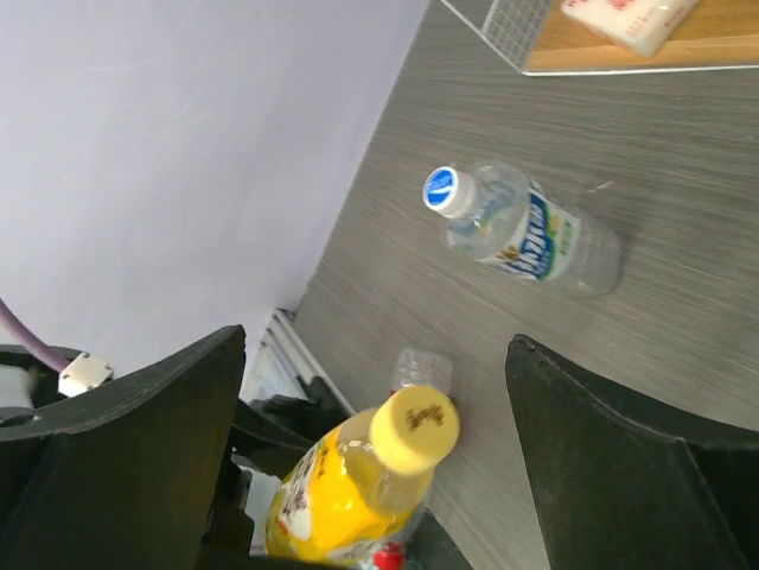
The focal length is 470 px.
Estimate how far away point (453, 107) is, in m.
0.618
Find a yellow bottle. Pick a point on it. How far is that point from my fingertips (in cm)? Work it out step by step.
Where the fingertips would meet: pixel (372, 340), depth ≈ 14.9 cm
Yellow bottle: pixel (351, 493), depth ≈ 19.9 cm
Forward = object depth − fingertip depth = 19.9 − 14.9 = 5.0 cm
Right of the fingertips ≈ -1.0 cm
Down from the fingertips ≈ 7.2 cm
Total distance = √(forward² + right² + down²) = √(5.0² + (-1.0)² + 7.2²) = 8.8 cm
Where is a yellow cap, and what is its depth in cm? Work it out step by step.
Pixel: (415, 428)
Edge pixels: (382, 462), (447, 397)
Size in pixels = √((447 − 382)² + (462 − 397)²) = 92 px
Physical size ≈ 3.4 cm
Depth = focal length × physical size / size in pixels = 470 × 3.4 / 92 = 17.4 cm
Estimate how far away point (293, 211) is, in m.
0.818
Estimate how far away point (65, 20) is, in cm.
57.2
